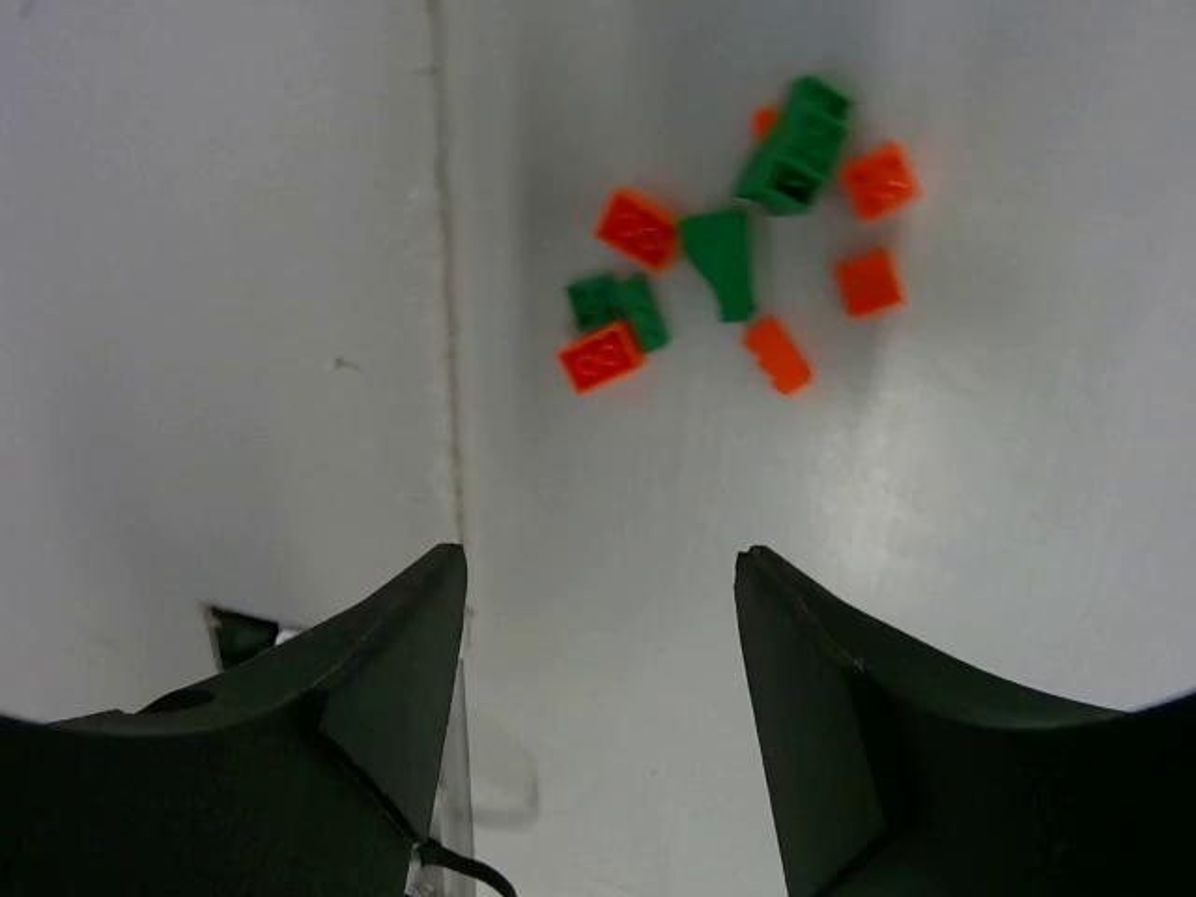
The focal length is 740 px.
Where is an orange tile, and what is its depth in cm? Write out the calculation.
Pixel: (632, 225)
Edges: (606, 209), (677, 251)
Size in the image = √((677 - 606)² + (251 - 209)²) = 82 px
Real size ≈ 2.5 cm
Distance = focal length · real size / size in the image = 740 · 2.5 / 82 = 22.6 cm
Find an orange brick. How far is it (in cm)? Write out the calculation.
Pixel: (608, 354)
Edges: (591, 335), (612, 379)
Size in the image = √((612 - 591)² + (379 - 335)²) = 49 px
Real size ≈ 1.5 cm
Distance = focal length · real size / size in the image = 740 · 1.5 / 49 = 22.7 cm
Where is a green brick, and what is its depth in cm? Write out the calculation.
Pixel: (716, 238)
Edges: (713, 214), (725, 320)
Size in the image = √((725 - 713)² + (320 - 214)²) = 107 px
Real size ≈ 3.0 cm
Distance = focal length · real size / size in the image = 740 · 3.0 / 107 = 20.7 cm
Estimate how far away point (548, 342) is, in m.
0.249
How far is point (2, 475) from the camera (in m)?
0.339
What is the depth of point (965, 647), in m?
0.247
